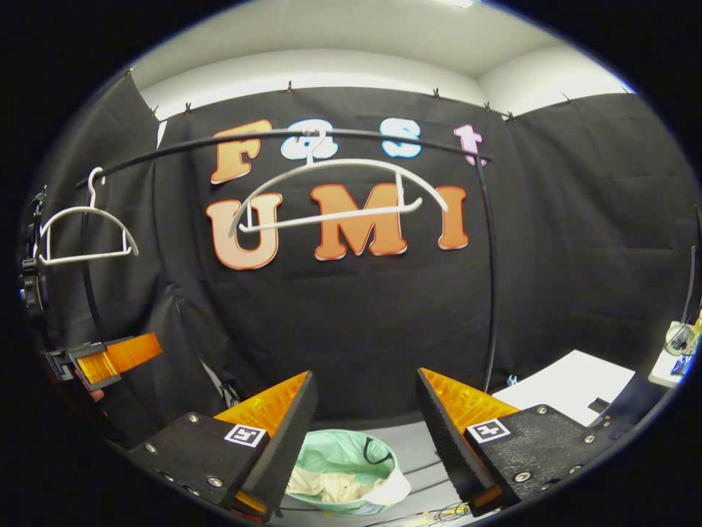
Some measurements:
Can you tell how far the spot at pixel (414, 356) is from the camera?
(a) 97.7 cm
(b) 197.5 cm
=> a
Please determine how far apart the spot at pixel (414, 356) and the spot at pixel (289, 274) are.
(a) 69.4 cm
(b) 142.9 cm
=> a
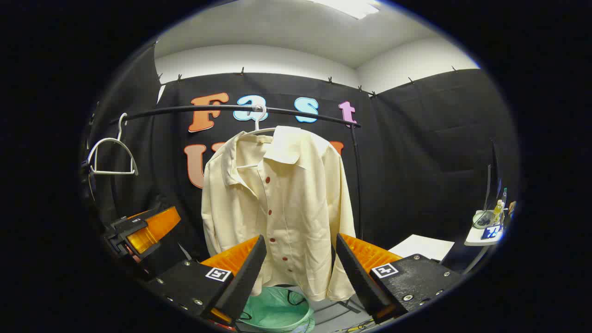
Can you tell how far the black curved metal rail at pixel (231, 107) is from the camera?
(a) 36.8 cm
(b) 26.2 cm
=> a
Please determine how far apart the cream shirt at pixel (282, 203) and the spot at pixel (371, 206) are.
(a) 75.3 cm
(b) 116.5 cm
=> b
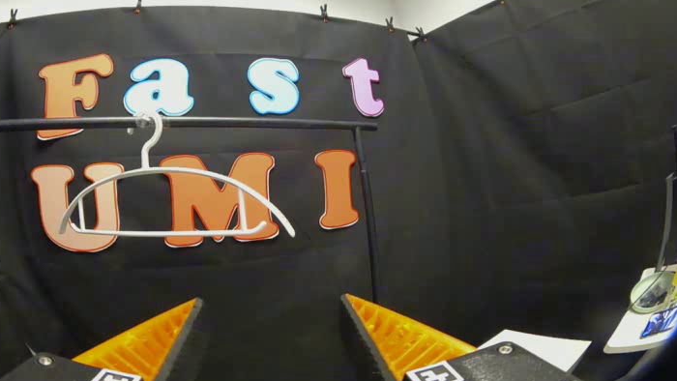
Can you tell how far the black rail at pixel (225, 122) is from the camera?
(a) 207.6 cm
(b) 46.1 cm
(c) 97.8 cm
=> b
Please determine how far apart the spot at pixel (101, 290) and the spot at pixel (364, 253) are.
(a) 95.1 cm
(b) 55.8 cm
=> a
